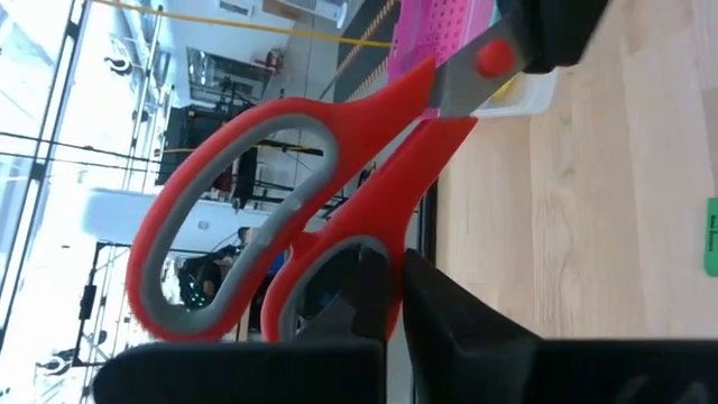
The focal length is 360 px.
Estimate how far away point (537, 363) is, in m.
0.036
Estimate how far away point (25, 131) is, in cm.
327.5
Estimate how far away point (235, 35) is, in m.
4.761
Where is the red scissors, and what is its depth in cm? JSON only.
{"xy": [355, 127], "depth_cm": 9.3}
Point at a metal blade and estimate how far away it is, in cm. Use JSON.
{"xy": [465, 89], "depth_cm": 9.8}
